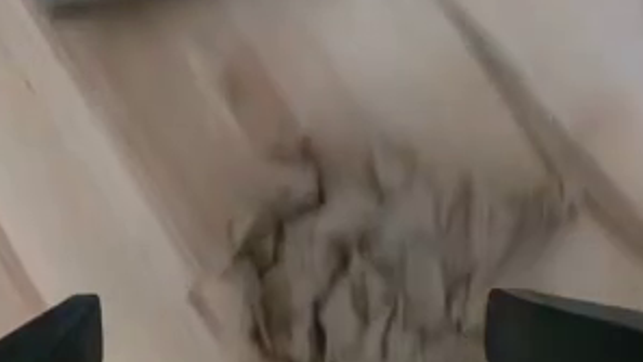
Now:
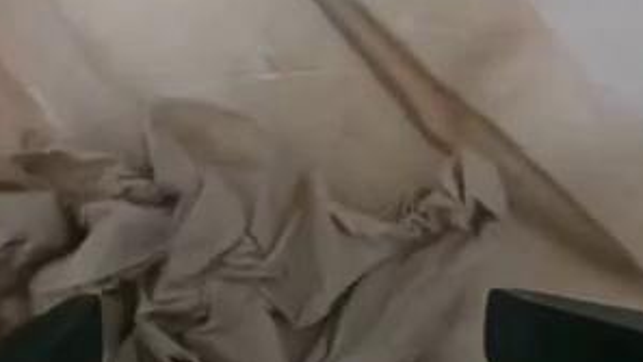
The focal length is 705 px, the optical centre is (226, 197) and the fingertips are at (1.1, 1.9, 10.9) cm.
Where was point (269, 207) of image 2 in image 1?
[447, 204]
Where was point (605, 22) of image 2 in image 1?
out of view
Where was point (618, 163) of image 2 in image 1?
out of view
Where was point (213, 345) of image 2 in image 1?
[406, 286]
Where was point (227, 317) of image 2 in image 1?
[415, 269]
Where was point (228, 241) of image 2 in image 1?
[422, 223]
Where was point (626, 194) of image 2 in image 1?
out of view
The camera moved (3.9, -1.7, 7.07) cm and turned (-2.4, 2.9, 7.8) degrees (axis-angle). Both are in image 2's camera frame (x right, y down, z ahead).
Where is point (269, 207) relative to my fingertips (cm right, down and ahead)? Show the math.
In image 1: (447, 204)
Lens distortion: small
Corrected for the turn = (447, 204) rotated by (2.4, -2.9, -7.8) degrees = (406, 147)
Parallax in x = 406 - 269 = 137 px
Pixels from centre = 406 - 226 = 180 px
Depth = (focal length * move right - pixels from centre * move ahead) / parallax = (705 * 3.9 - 180 * 7.07) / 137 = (2749.5 - 1272.6) / 137 = 1476.9 / 137 = 10.8 cm
Right of the camera = (x - centre x) * depth / focal length = (269 - 226) * 10.8 / 705 = 0.7 cm
Down from the camera = (y - centre y) * depth / focal length = (207 - 197) * 10.8 / 705 = 0.2 cm
From the fingertips = (right, down, depth) - fingertips = (0.7, 0.2, 10.8) - (1.1, 1.9, 10.9) = (-0.4, -1.7, -0.1) cm
Between the fingers? maybe
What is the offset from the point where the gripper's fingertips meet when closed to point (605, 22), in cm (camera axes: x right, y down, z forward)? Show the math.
In image 1: out of view, so can't triangulate
Estimated depth: about 10.3 cm
Right of the camera = (x - centre x) * depth / focal length = (605 - 226) * 10.3 / 705 = 5.5 cm
Down from the camera = (y - centre y) * depth / focal length = (22 - 197) * 10.3 / 705 = -2.6 cm
From the fingertips = (right, down, depth) - fingertips = (5.5, -2.6, 10.3) - (1.1, 1.9, 10.9) = (4.4, -4.5, -0.6) cm
Between the fingers? no
